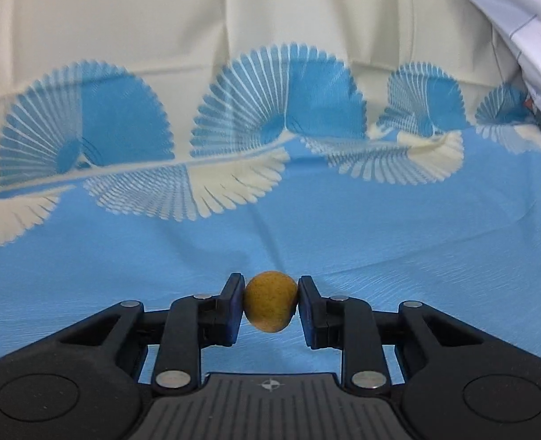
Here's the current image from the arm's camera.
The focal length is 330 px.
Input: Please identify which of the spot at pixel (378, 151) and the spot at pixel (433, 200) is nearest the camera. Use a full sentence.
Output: Checking the spot at pixel (378, 151) against the spot at pixel (433, 200), the one with less depth is the spot at pixel (433, 200).
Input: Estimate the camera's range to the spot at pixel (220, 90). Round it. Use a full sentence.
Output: The camera is separated from the spot at pixel (220, 90) by 17 in.
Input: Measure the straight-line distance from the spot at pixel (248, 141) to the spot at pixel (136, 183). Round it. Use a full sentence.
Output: Measured in 3D, the distance from the spot at pixel (248, 141) to the spot at pixel (136, 183) is 6 in.
